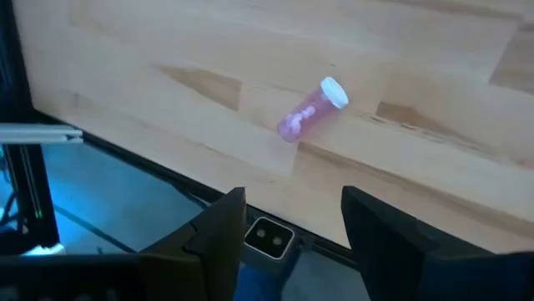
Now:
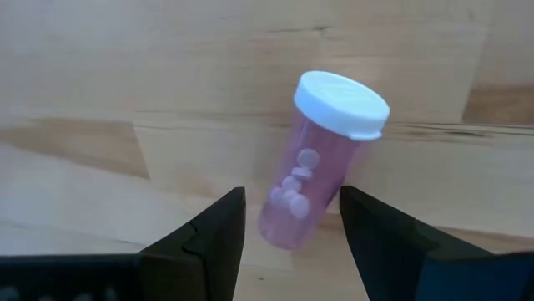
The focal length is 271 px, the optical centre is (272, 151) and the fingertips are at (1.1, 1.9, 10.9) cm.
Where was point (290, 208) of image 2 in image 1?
[292, 127]
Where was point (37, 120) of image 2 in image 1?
[197, 69]
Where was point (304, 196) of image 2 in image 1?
[300, 124]
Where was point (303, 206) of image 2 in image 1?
[297, 128]
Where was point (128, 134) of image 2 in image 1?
[237, 86]
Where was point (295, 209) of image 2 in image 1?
[294, 128]
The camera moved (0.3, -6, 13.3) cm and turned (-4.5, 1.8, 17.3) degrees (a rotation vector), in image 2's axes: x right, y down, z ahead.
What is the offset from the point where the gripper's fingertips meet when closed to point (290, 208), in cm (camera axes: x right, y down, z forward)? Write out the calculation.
In image 1: (292, 127)
Lens distortion: small
Corrected for the turn = (292, 127) rotated by (4.5, -1.8, -17.3) degrees = (272, 102)
Parallax in y = 102 - 208 = -106 px
Pixels from centre = 102 - 151 = -49 px
Depth = (focal length * move down - pixels from centre * move ahead) / parallax = (271 * (-6) - (-49) * 13.3) / (-106) = (-1626 - (-651.7)) / (-106) = -974.3 / (-106) = 9.2 cm
Right of the camera = (x - centre x) * depth / focal length = (290 - 272) * 9.2 / 271 = 0.6 cm
Down from the camera = (y - centre y) * depth / focal length = (208 - 151) * 9.2 / 271 = 1.9 cm
Offset = (right, down, depth) - fingertips = (0.6, 1.9, 9.2) - (1.1, 1.9, 10.9) = (-0.5, 0.0, -1.7) cm
Between the fingers? yes
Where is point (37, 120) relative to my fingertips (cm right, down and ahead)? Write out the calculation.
In image 1: (197, 69)
Lens distortion: small
Corrected for the turn = (197, 69) rotated by (4.5, -1.8, -17.3) degrees = (161, 73)
Parallax in x = 161 - 37 = 124 px
Pixels from centre = 161 - 272 = -111 px
Depth = (focal length * move right - pixels from centre * move ahead) / parallax = (271 * 0.3 - (-111) * 13.3) / 124 = (81.3 - (-1476.3)) / 124 = 1557.6 / 124 = 12.6 cm
Right of the camera: about -11.1 cm
Down from the camera: about -1.4 cm
Offset = (right, down, depth) - fingertips = (-11.1, -1.4, 12.6) - (1.1, 1.9, 10.9) = (-12.2, -3.3, 1.7) cm
Between the fingers? no
